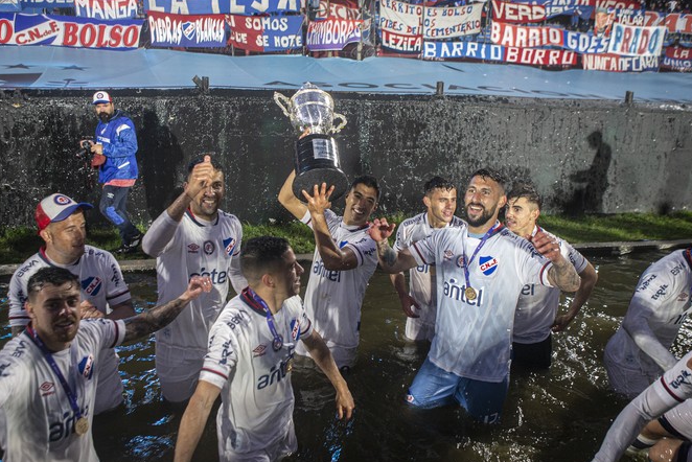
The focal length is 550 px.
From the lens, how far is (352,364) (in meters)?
5.64

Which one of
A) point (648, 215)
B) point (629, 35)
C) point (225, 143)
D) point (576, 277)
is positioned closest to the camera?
point (576, 277)

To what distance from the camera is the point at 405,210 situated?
1182 centimetres

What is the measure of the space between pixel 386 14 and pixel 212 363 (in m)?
13.2

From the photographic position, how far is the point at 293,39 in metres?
13.7

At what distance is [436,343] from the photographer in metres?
4.88

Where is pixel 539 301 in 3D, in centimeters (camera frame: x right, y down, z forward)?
(202, 73, 569)

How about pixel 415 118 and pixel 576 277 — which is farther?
pixel 415 118

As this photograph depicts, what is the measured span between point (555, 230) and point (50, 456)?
10.8m

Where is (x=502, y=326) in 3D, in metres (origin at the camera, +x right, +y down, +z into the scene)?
(1.29, 0.79, 4.53)

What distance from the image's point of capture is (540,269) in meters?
4.25

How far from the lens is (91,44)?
39.6 feet

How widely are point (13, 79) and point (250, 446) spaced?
412 inches

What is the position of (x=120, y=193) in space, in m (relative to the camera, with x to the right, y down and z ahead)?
(-3.78, -0.62, 9.21)

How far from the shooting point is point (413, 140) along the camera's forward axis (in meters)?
11.7

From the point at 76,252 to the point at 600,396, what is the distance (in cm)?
523

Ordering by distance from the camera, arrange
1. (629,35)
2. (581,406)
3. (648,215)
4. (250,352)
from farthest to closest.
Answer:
(629,35) → (648,215) → (581,406) → (250,352)

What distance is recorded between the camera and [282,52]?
14.1 metres

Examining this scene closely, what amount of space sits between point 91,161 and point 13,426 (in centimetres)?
778

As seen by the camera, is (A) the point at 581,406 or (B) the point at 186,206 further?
(A) the point at 581,406

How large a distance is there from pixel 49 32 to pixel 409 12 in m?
8.67

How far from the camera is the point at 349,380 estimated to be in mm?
5755
